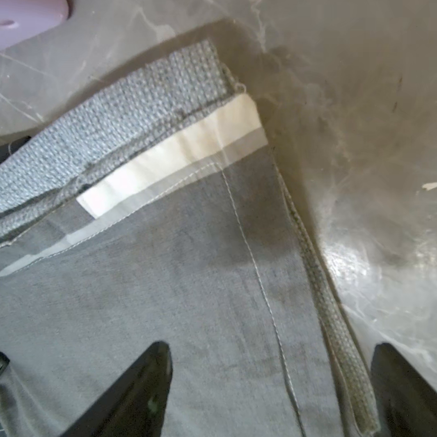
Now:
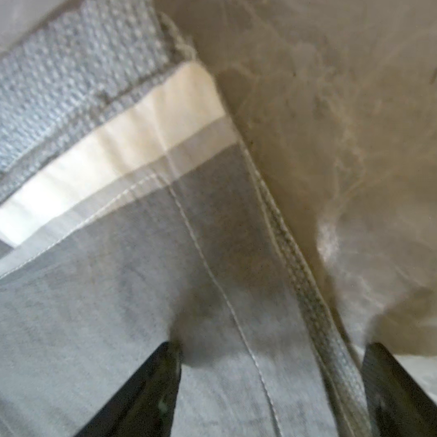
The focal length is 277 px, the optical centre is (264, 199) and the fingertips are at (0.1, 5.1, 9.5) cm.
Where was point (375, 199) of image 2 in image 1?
[359, 188]
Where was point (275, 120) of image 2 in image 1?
[291, 132]
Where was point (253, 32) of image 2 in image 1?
[279, 75]
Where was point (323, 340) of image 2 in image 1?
[320, 296]
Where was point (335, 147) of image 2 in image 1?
[331, 151]
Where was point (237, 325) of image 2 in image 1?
[258, 278]
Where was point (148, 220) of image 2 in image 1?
[203, 195]
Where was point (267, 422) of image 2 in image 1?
[276, 360]
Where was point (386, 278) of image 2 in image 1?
[367, 248]
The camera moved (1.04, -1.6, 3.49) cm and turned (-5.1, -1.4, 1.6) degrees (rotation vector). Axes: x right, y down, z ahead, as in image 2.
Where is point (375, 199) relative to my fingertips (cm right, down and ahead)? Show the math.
Match in image 1: (359, 188)
Lens distortion: small
Corrected for the turn = (359, 188) rotated by (5.1, 1.4, -1.6) degrees = (367, 160)
Disparity in y = 160 - 199 = -39 px
Pixels from centre = 160 - 199 = -39 px
Depth = (focal length * move down - pixels from centre * move ahead) / disparity = (277 * (-1.6) - (-39) * 3.49) / (-39) = (-443.2 - (-136.11)) / (-39) = -307.09 / (-39) = 7.9 cm
Right of the camera = (x - centre x) * depth / focal length = (375 - 264) * 7.9 / 277 = 3.2 cm
Down from the camera = (y - centre y) * depth / focal length = (199 - 199) * 7.9 / 277 = 0.0 cm
From the fingertips = (right, down, depth) - fingertips = (3.2, 0.0, 7.9) - (0.1, 5.1, 9.5) = (3.1, -5.1, -1.6) cm
Between the fingers? no
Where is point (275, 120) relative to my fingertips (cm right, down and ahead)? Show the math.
Match in image 1: (291, 132)
Lens distortion: small, but non-square pixels can throw off triangulation
Estimated depth: about 8.3 cm
Right of the camera: about 0.3 cm
Down from the camera: about -2.2 cm
From the fingertips = (right, down, depth) - fingertips = (0.3, -2.2, 8.3) - (0.1, 5.1, 9.5) = (0.2, -7.3, -1.2) cm
Between the fingers? no
